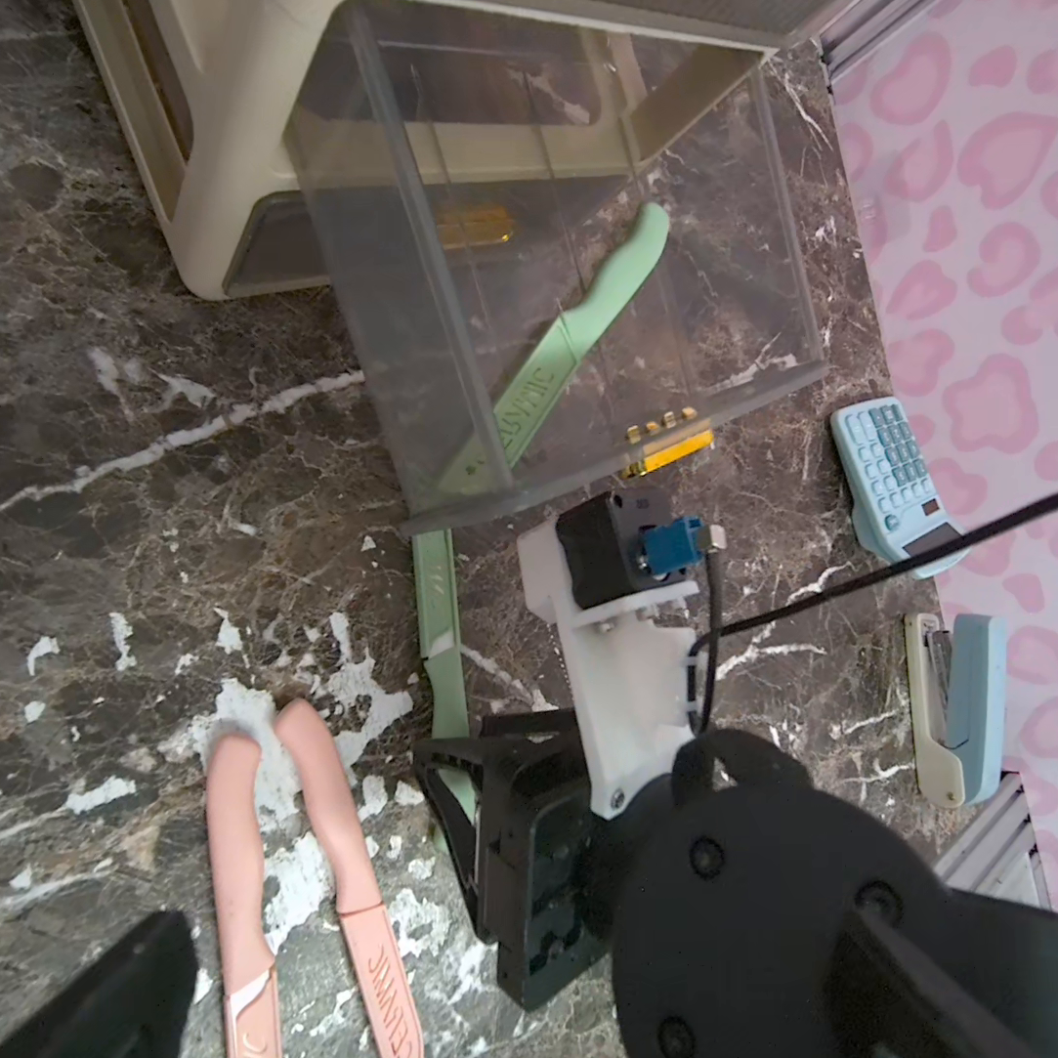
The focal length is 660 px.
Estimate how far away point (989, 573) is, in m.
0.687
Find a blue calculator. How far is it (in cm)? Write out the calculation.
Pixel: (905, 522)
Edge pixels: (850, 407), (917, 552)
Size in pixels = √((917 − 850)² + (552 − 407)²) = 160 px
True size ≈ 12.7 cm
Depth = focal length × true size / size in pixels = 660 × 12.7 / 160 = 52.4 cm
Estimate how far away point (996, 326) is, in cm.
64.1
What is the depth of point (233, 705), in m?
0.260
